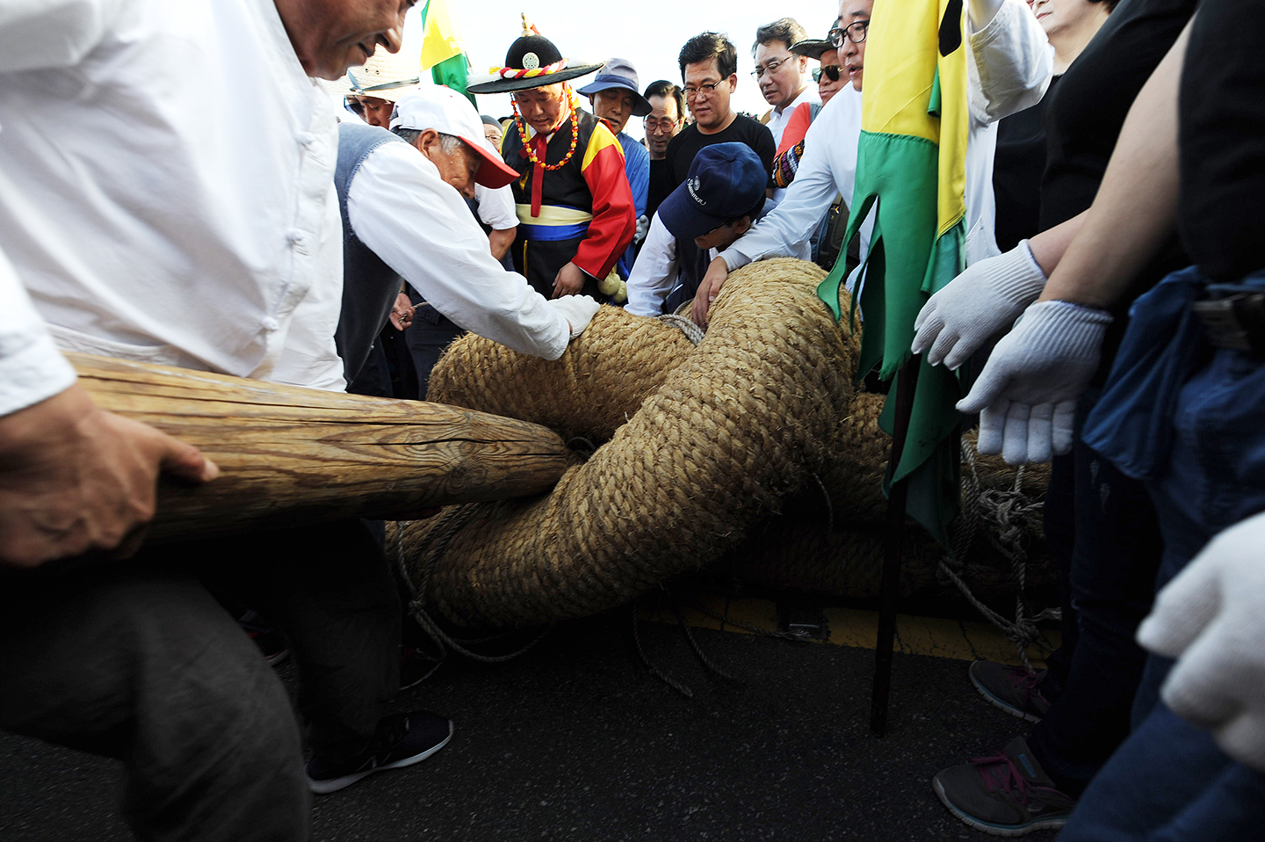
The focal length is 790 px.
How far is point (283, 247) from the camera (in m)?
1.04
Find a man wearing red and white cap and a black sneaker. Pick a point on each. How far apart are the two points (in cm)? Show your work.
Man wearing red and white cap: at (436, 229), depth ≈ 163.1 cm
Black sneaker: at (384, 751), depth ≈ 152.4 cm
Difference across the image ≈ 103.8 cm
Depth difference = 163.1 − 152.4 = 10.7 cm
Total distance = √(difference across the image² + depth difference²) = √(103.8² + 10.7²) = 104.4 cm
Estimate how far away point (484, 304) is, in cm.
165.7
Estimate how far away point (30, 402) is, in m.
0.72
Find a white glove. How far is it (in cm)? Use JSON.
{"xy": [1037, 381], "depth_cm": 103.0}
